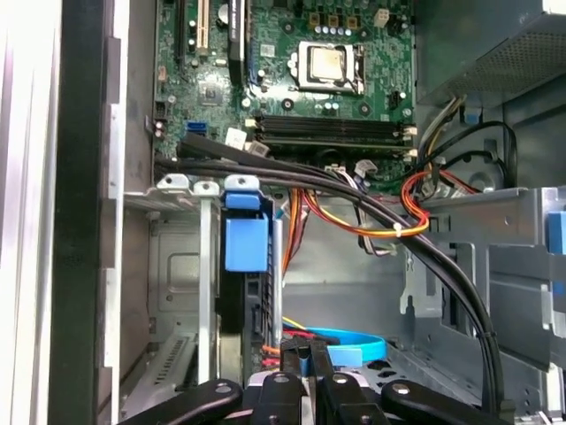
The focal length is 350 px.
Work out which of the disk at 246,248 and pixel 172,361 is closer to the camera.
the disk at 246,248

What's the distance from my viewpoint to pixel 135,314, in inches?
about 10.3 inches

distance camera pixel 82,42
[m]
about 0.154 meters

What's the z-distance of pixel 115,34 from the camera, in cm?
about 16.2 centimeters

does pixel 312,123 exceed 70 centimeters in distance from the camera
no

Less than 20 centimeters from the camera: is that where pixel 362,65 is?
no

